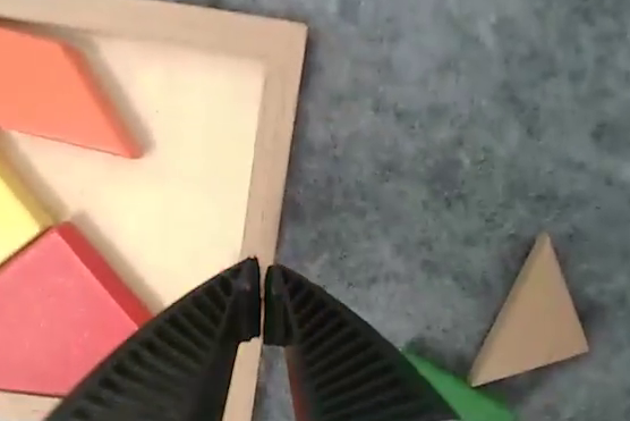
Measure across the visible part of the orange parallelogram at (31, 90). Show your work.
Physical size ≈ 2.5 cm
Endpoints: (23, 131), (44, 36)
Size in pixels = √((44 − 23)² + (131 − 36)²) = 97 px
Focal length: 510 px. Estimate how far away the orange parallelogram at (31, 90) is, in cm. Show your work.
Distance = focal length × physical size / size in pixels = 510 × 2.5 / 97 = 13.1 cm
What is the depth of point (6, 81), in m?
0.14
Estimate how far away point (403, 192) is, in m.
0.15
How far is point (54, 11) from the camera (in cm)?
13.5
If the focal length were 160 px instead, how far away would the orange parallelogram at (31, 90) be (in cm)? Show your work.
Distance = focal length × physical size / size in pixels = 160 × 2.5 / 97 = 4.1 cm
